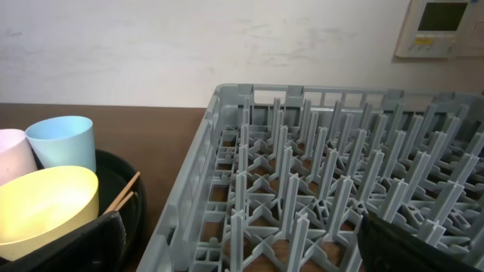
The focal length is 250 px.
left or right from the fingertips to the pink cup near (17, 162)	Left
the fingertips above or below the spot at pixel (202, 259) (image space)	Above
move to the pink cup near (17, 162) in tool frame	0.276 m to the left, 0.085 m down, 0.186 m forward
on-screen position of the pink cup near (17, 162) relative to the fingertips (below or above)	Above
